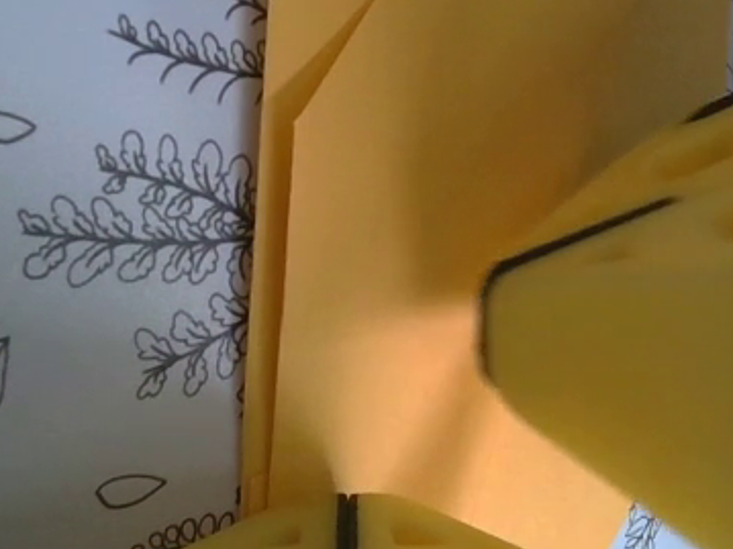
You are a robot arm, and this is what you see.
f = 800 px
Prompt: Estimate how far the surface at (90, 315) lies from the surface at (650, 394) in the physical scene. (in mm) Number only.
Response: 51

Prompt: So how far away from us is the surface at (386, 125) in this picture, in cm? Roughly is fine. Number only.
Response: 9

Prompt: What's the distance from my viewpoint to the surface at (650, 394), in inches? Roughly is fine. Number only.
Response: 3

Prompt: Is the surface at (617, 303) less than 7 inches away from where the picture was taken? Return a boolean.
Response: true

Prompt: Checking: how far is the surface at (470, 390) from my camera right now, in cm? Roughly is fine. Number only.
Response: 11

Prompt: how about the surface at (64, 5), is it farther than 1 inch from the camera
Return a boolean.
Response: true

